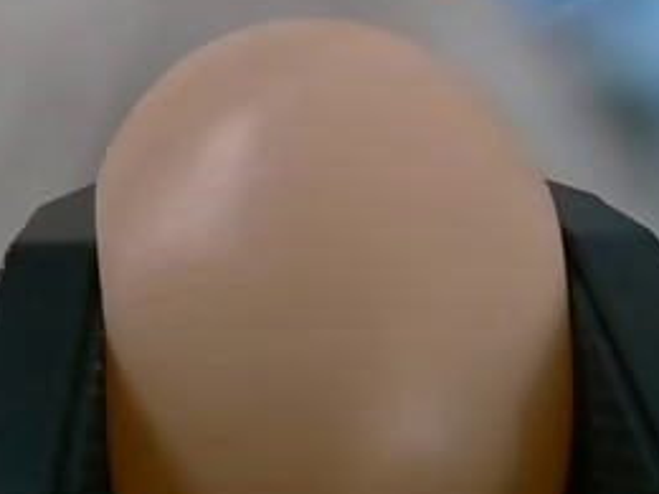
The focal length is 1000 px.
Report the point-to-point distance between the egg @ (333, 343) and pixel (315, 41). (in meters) 0.025 meters
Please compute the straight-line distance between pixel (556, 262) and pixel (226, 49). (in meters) Best guess: 0.030 meters.
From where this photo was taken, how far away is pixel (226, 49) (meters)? 0.078 meters from the camera.
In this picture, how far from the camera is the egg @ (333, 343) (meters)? It's 0.066 meters away.
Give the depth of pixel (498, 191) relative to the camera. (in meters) That's 0.074 meters.
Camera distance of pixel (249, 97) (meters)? Close to 0.073 meters.
